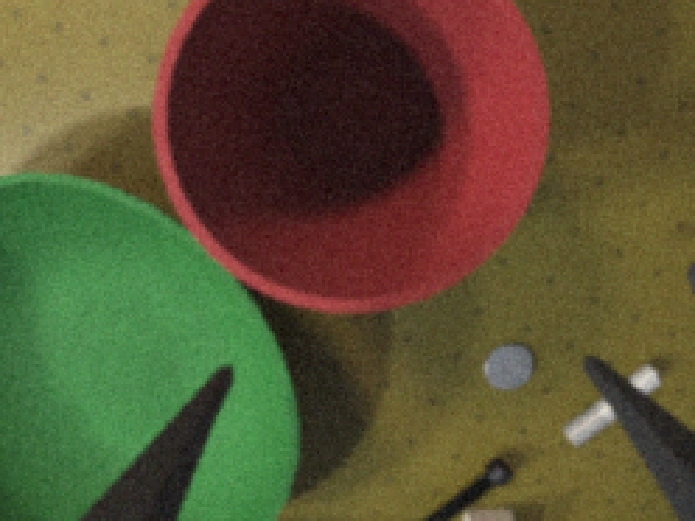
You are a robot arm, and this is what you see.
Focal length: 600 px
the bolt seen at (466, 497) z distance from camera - 233 millimeters
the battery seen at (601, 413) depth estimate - 221 millimeters
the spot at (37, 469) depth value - 227 millimeters
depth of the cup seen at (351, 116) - 197 millimeters
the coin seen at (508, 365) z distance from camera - 223 millimeters
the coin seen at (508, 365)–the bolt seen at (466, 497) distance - 60 millimeters
